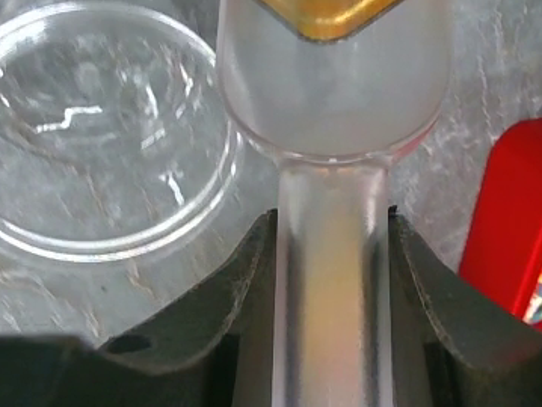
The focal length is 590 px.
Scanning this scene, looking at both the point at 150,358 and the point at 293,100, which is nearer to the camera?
the point at 150,358

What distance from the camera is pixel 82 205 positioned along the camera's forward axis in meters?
0.26

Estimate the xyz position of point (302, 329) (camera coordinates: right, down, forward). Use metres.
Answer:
(0.007, 0.026, 0.128)

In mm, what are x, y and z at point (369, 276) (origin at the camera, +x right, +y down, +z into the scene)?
(22, 16, 130)

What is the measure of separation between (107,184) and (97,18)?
0.07 metres

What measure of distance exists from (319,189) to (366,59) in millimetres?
32

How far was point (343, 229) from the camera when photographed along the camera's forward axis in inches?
5.15

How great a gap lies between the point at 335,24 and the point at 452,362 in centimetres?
9.3

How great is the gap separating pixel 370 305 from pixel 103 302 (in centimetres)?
19.1

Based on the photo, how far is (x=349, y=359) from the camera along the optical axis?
0.13 metres

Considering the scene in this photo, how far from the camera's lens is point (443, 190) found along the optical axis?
13.13 inches

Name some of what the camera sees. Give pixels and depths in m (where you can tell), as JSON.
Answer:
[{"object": "clear cup", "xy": [89, 130]}, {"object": "red tray", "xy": [512, 198], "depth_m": 0.318}, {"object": "clear scoop", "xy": [331, 38]}]

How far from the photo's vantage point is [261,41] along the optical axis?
0.14 m

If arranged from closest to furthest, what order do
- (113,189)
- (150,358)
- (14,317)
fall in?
(150,358) < (113,189) < (14,317)

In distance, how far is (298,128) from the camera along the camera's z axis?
5.24 inches

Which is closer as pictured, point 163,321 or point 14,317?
point 163,321

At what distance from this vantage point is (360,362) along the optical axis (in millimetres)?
127

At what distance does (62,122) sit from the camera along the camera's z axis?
0.23 m
